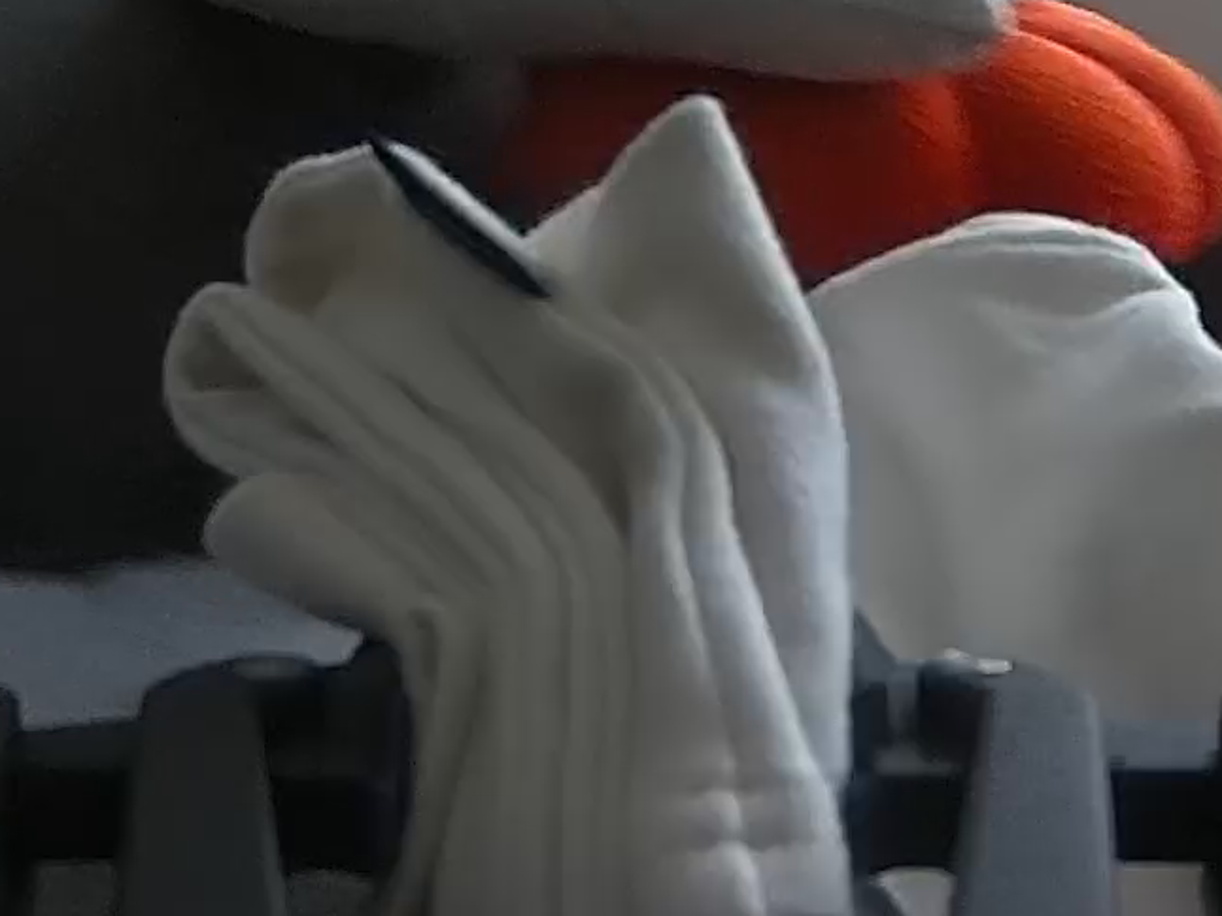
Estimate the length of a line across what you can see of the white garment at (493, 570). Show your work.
Real size ≈ 4.7 cm
Edges: (290, 600), (843, 519)
Size in the image = √((843 − 290)² + (600 − 519)²) = 559 px
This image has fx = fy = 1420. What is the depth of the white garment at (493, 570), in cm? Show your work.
Depth = focal length × real size / size in the image = 1420 × 4.7 / 559 = 11.9 cm
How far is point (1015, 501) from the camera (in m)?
0.175
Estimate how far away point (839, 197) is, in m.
0.577
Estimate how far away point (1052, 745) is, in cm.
9.1
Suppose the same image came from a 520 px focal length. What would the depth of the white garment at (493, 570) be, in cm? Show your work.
Depth = focal length × real size / size in the image = 520 × 4.7 / 559 = 4.4 cm
